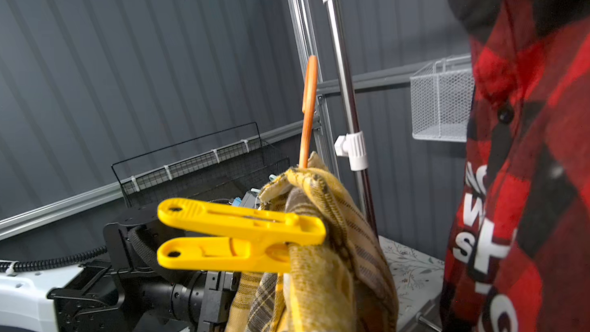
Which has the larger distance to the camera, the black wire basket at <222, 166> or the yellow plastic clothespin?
black wire basket
